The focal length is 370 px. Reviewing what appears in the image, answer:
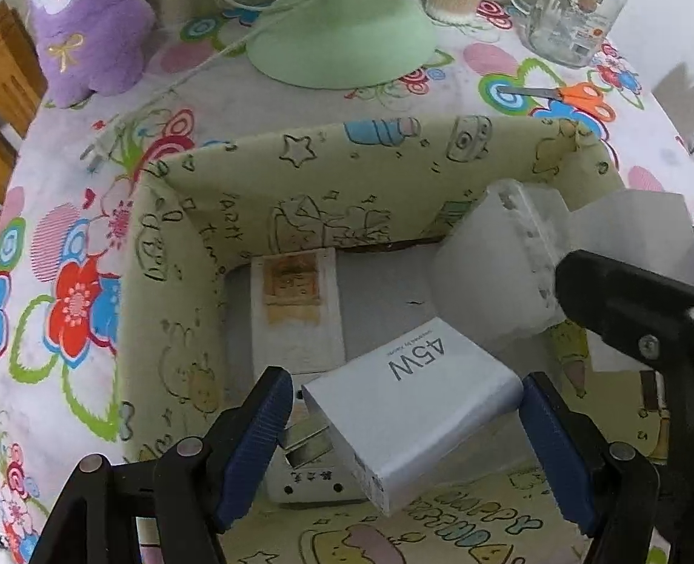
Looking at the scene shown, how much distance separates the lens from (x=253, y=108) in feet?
0.852

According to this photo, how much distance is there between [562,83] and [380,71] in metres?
0.181

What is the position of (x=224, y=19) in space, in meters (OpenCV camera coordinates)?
(-0.143, -0.275, 0.310)

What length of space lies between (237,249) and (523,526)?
0.561 feet

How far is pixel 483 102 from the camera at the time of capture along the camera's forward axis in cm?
26.2

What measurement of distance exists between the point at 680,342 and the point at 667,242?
0.140 ft

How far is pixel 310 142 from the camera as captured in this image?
127mm

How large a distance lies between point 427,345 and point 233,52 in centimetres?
31.7

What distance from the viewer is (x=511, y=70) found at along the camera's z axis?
0.917ft

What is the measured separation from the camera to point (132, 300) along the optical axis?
10.9 centimetres

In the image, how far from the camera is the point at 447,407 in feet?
0.322

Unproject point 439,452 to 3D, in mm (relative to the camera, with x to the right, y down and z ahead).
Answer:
(24, 47, 93)

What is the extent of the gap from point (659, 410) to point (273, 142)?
0.178 meters

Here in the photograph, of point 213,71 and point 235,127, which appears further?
point 213,71

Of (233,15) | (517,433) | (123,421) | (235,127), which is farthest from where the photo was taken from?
(233,15)

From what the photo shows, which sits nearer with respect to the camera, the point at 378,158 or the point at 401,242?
the point at 378,158

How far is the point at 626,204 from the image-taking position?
71 mm

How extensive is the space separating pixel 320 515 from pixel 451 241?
14.0cm

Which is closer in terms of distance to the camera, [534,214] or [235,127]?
[534,214]

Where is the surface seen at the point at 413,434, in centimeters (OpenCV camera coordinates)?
(1.7, 4.2, 9.5)

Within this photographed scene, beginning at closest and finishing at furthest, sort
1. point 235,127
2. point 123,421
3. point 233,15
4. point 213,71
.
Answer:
point 123,421
point 235,127
point 213,71
point 233,15

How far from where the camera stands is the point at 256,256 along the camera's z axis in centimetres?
18.6

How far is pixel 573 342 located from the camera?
0.158m
